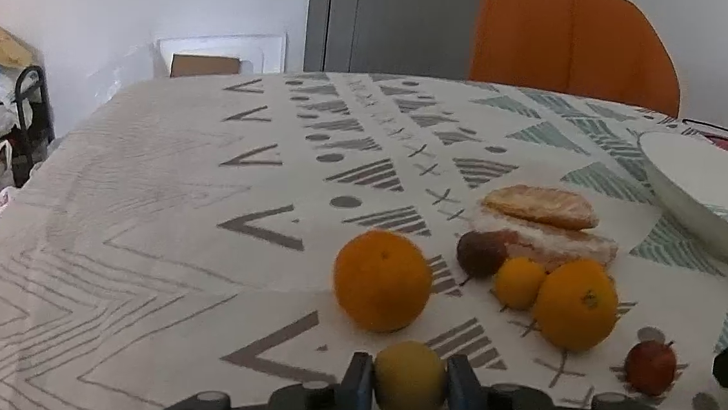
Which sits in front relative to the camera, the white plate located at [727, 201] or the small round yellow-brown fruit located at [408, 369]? the small round yellow-brown fruit
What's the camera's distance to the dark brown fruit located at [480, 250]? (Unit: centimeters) about 23.8 centimeters
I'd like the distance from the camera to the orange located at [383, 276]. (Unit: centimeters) about 19.0 centimeters
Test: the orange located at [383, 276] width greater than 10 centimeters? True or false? false
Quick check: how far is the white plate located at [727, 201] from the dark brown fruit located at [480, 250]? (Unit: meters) about 0.296 meters
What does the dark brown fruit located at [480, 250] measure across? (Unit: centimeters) about 2.5 centimeters
